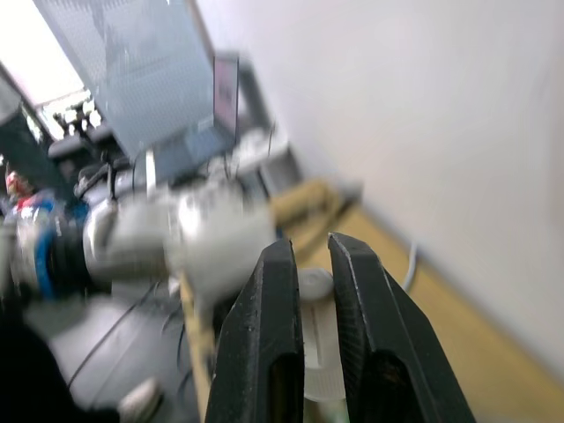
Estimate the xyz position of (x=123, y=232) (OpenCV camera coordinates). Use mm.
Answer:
(-103, 12, 223)

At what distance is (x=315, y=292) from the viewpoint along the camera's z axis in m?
0.094

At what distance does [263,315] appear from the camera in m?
0.065

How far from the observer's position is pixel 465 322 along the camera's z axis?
1.287ft

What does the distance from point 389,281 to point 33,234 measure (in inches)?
10.42

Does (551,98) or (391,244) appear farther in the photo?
(391,244)

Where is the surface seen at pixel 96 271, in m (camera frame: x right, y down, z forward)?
(-0.124, 0.039, 0.228)

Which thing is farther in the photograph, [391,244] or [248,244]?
[391,244]

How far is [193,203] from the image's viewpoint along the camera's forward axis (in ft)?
0.663

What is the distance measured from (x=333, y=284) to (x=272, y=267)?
17 millimetres

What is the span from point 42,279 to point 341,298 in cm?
24.1

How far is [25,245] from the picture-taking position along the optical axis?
0.240 meters

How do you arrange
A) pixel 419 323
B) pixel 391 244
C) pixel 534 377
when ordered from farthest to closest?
pixel 391 244 → pixel 534 377 → pixel 419 323

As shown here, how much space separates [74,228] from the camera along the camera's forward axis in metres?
0.253

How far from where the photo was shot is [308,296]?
0.093m

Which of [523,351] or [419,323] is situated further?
[523,351]

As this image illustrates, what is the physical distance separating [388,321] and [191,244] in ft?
0.448

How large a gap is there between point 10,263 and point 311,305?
245 mm

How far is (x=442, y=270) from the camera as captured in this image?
0.449m

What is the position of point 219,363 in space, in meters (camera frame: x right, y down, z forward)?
(-0.011, 0.027, 0.061)

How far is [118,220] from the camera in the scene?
230 mm

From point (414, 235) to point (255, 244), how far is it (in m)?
0.359

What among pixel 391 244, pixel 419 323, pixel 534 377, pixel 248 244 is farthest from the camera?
pixel 391 244
